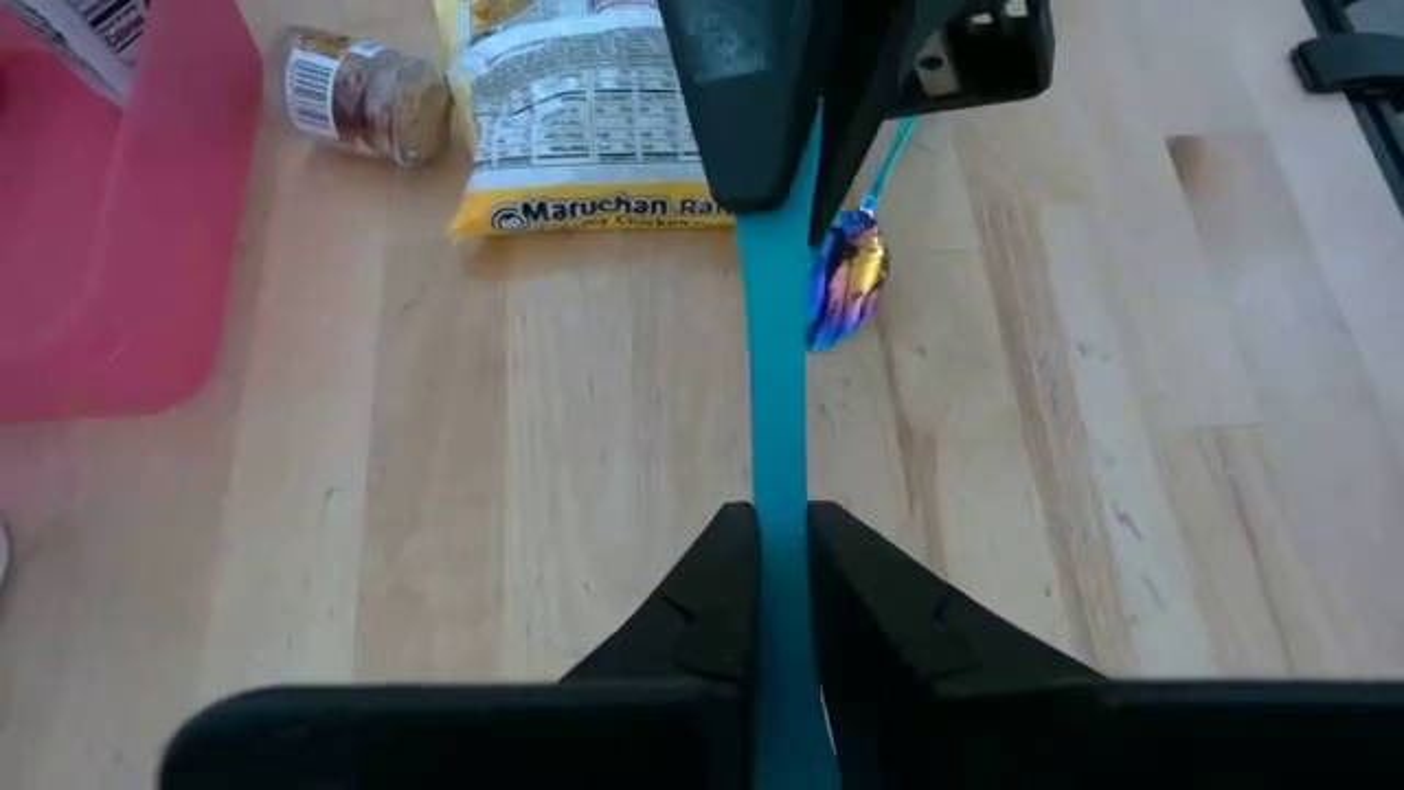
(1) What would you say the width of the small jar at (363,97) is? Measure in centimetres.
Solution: 4.0 centimetres
